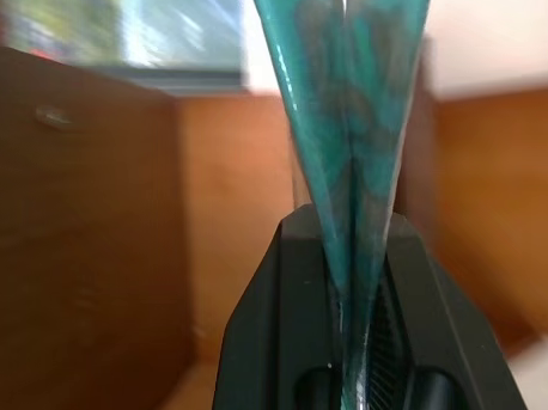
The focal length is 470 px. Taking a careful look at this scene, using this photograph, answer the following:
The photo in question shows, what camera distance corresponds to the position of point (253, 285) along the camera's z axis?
7.1 centimetres

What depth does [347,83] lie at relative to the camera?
0.227 ft

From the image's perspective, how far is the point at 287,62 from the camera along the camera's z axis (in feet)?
0.219

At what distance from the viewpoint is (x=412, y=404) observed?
0.063 meters

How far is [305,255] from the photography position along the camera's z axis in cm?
7.1

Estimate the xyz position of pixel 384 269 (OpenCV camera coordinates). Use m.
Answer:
(0.017, 0.010, 0.070)

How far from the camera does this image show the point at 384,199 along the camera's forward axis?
6.8 centimetres

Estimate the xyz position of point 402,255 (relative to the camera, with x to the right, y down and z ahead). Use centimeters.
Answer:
(1.9, 0.7, 7.0)

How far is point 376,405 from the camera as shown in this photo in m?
0.071

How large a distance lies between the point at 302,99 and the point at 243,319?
32mm

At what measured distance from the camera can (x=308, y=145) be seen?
0.223 feet

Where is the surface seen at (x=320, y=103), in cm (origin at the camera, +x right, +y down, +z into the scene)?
(0.7, -1.5, 6.8)

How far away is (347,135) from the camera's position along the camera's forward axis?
68mm
